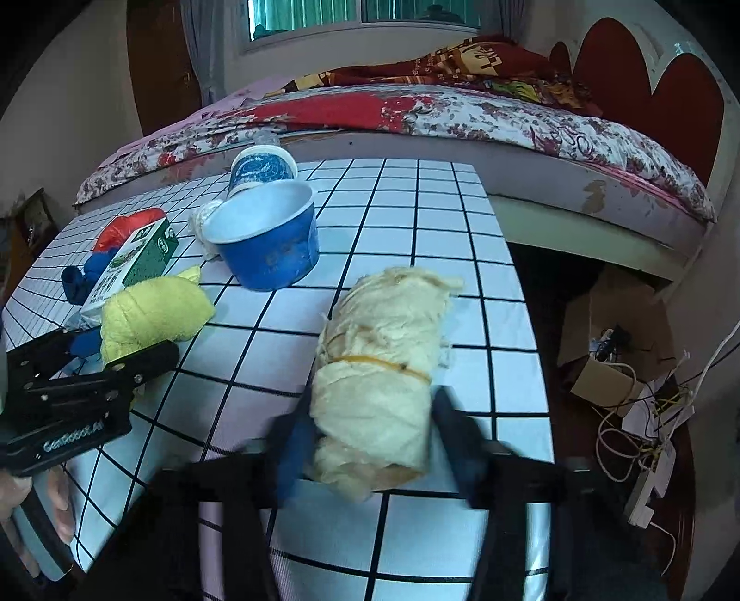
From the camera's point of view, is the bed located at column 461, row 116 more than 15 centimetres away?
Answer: Yes
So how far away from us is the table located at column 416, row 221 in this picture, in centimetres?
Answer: Around 23.3 centimetres
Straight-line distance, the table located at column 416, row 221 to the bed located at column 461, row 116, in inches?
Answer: Around 10.9 inches
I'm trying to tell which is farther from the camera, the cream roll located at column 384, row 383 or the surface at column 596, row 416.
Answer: The surface at column 596, row 416
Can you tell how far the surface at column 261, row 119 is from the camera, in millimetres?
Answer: Around 389 millimetres
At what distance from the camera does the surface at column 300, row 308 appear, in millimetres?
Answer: Around 174 millimetres
